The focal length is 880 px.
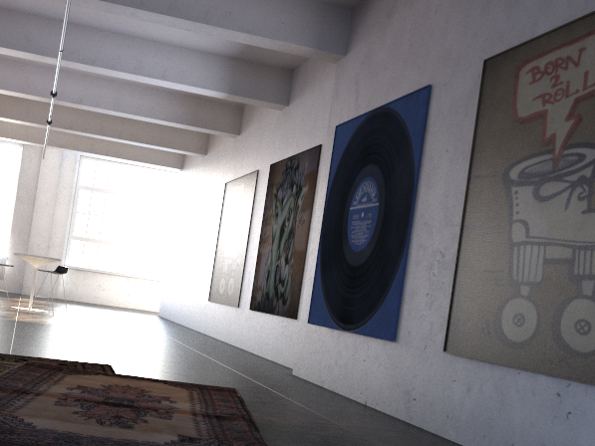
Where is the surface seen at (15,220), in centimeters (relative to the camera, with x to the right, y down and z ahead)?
(-711, -6, 2213)

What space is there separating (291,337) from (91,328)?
11.6 feet

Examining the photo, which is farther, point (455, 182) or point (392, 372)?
point (392, 372)

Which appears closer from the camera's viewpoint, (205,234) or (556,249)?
(556,249)

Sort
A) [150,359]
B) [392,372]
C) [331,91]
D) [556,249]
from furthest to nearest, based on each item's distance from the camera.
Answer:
1. [331,91]
2. [150,359]
3. [392,372]
4. [556,249]

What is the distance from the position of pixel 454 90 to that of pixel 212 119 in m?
8.64

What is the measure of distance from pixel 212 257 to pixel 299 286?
5426 mm

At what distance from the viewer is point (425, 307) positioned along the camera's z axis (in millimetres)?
6712

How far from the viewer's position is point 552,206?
5.29 metres

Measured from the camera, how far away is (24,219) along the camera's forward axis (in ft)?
72.8

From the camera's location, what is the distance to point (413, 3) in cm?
800

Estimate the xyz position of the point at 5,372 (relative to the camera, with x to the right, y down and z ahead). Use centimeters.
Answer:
(-199, 102, 591)

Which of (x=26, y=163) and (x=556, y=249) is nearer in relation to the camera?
(x=556, y=249)

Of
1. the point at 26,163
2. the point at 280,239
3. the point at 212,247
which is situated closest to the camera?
the point at 280,239

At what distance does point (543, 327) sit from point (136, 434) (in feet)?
8.00

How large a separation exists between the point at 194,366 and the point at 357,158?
8.58ft

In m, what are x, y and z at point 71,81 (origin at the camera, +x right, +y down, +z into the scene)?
(-3.67, -2.29, 14.40)

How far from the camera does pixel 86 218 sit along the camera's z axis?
2293 centimetres

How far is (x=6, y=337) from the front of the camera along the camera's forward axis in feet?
29.3

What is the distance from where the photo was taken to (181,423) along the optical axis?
4.82 meters

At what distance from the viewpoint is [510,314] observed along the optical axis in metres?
5.51

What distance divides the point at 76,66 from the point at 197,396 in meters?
6.91

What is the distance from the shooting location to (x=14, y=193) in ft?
73.0
